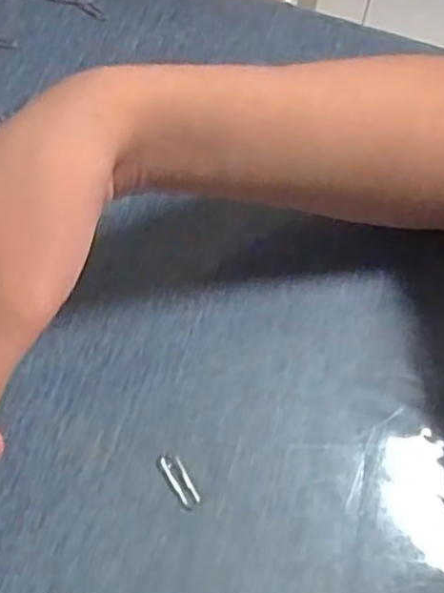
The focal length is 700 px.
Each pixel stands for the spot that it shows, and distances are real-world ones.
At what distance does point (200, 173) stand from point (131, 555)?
0.553 feet

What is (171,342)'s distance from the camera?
36.6 cm

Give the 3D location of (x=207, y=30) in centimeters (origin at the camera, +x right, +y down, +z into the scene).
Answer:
(-1.1, -19.1, 49.3)

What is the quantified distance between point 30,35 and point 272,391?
0.960 feet

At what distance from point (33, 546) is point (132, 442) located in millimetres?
63

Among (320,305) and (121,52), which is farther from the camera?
(121,52)

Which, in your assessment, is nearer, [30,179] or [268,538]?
[30,179]

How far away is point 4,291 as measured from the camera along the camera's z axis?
0.219m

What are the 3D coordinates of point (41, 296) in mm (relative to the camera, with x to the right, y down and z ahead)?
(-59, 0, 225)

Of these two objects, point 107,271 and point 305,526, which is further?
point 107,271

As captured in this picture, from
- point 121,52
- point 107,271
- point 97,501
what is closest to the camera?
point 97,501

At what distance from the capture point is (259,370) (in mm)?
367

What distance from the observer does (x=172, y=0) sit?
0.501 m

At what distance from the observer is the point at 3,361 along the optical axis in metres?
0.219

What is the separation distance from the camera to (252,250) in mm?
403

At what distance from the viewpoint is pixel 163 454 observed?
0.338 metres

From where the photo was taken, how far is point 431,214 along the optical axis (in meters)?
0.375

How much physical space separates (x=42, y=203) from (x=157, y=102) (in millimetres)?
59

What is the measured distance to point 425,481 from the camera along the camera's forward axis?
0.352m

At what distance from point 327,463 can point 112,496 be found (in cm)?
10.3

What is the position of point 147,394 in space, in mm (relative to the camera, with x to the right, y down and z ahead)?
(-38, 48, 351)

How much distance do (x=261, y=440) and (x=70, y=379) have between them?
9.8 cm

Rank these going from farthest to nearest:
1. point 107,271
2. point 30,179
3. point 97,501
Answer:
point 107,271 > point 97,501 > point 30,179
